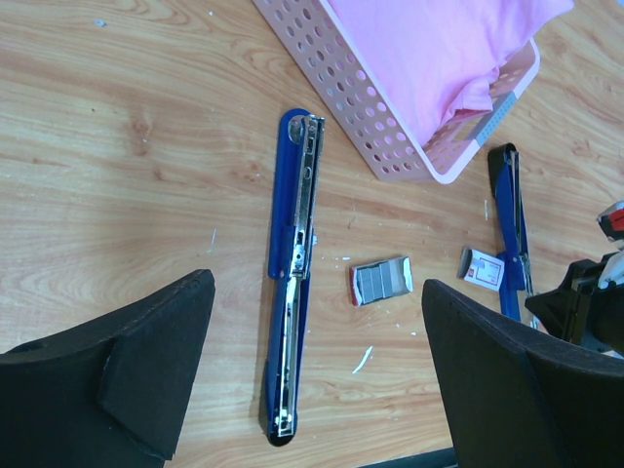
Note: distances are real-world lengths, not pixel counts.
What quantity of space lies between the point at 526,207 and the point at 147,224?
485 millimetres

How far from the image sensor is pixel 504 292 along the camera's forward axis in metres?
0.493

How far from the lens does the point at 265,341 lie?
336 millimetres

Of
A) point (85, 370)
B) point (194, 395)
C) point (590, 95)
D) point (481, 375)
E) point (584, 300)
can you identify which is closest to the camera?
point (85, 370)

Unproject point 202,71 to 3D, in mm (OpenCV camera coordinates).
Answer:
(-93, -134, 306)

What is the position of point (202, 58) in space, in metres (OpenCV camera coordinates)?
(-0.093, -0.145, 0.306)

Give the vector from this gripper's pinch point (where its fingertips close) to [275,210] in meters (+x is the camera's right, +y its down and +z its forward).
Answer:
(-0.036, -0.042, 0.184)

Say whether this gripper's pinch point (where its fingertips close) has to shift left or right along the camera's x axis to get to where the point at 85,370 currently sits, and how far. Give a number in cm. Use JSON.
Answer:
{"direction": "left", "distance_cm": 4.2}

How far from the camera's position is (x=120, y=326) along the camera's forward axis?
89 mm

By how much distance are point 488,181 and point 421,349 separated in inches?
9.01

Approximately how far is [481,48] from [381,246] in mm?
221

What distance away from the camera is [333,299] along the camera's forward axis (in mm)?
371

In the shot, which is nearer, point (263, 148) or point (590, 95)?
point (263, 148)

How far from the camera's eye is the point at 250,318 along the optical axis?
0.329 m

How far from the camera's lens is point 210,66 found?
0.309m

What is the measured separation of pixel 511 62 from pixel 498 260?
0.753 ft

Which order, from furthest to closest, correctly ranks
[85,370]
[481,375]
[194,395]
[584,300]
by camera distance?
[584,300], [194,395], [481,375], [85,370]

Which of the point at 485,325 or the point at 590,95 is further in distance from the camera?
the point at 590,95

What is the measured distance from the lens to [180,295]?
11.6cm

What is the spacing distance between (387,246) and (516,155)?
0.698ft

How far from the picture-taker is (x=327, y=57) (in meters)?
0.305

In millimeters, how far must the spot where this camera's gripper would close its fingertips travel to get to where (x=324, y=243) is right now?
216

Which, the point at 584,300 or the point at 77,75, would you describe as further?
the point at 584,300

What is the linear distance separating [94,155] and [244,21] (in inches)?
6.58

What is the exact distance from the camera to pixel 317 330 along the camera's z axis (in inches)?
14.26

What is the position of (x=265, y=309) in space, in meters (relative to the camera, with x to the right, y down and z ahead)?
(-0.046, 0.064, 0.336)

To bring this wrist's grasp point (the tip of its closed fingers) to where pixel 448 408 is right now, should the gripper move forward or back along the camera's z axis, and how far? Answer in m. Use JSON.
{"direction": "back", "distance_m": 0.032}
